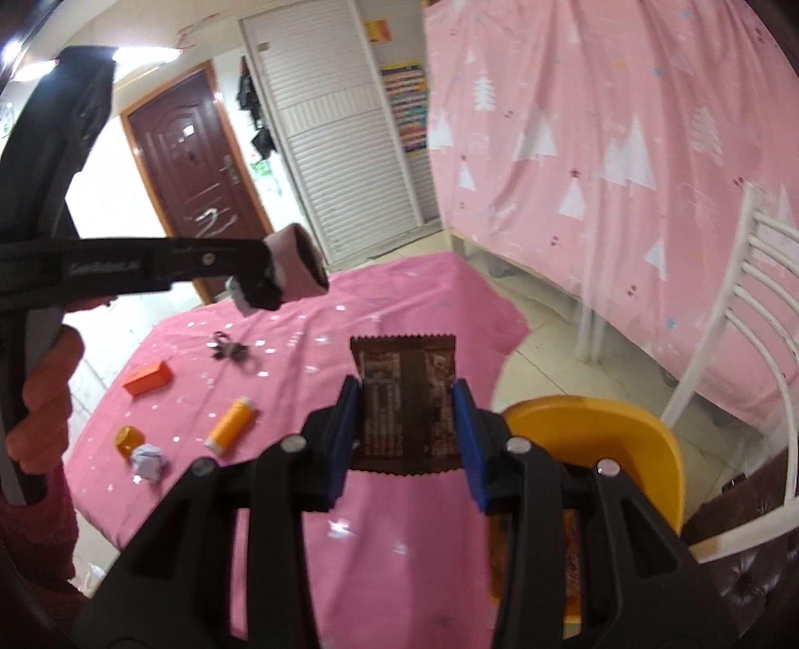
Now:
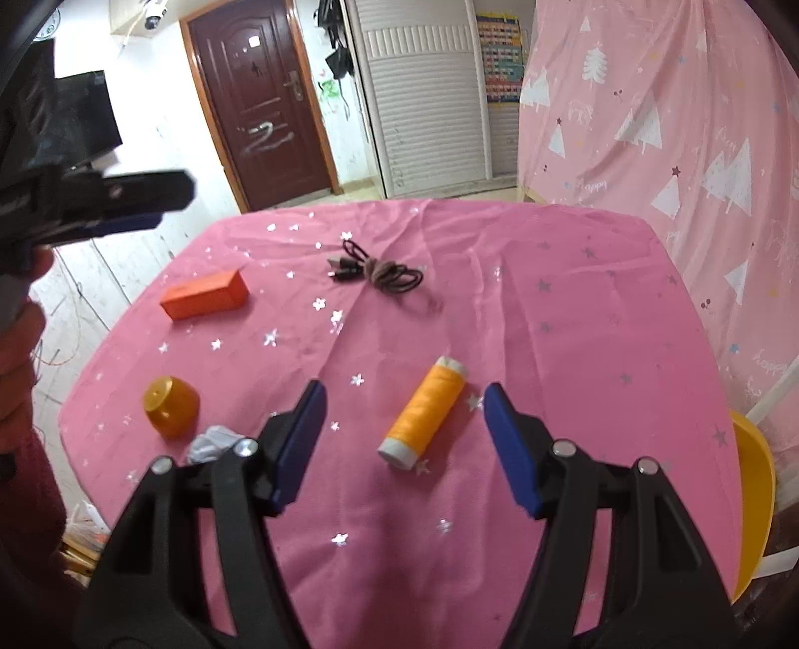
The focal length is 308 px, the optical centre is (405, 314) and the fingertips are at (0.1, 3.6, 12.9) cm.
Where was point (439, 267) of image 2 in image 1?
[268, 341]
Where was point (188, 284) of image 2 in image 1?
[138, 371]
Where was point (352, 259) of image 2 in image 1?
[219, 344]
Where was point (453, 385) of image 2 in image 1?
[242, 410]
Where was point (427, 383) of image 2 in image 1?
[229, 410]
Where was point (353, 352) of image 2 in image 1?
[214, 400]
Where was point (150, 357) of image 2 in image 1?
[120, 421]
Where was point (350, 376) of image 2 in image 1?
[209, 413]
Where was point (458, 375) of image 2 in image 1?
[246, 405]
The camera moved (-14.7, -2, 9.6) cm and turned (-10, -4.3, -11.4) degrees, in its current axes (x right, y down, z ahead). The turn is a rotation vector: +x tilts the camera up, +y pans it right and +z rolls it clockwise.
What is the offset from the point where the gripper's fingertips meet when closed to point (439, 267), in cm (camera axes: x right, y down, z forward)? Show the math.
In image 1: (268, 341)
Lens distortion: too large to triangulate
Depth: about 22.4 cm
Right of the camera = (x - centre x) * depth / focal length = (439 - 405) * 22.4 / 308 = 2.5 cm
Down from the camera = (y - centre y) * depth / focal length = (267 - 314) * 22.4 / 308 = -3.4 cm
Offset = (right, down, depth) - fingertips = (2.5, -3.4, 22.4) - (0.1, 3.6, 12.9) = (2.4, -7.0, 9.5) cm
Is that point where the fingertips would close? no
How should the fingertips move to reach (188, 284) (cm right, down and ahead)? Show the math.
In image 1: (138, 371)
Lens distortion: too large to triangulate
Depth: about 22.9 cm
Right of the camera: about -19.9 cm
Down from the camera: about -2.7 cm
Offset = (right, down, depth) - fingertips = (-19.9, -2.7, 22.9) - (0.1, 3.6, 12.9) = (-20.0, -6.3, 10.0) cm
Is that point where the fingertips would close? no
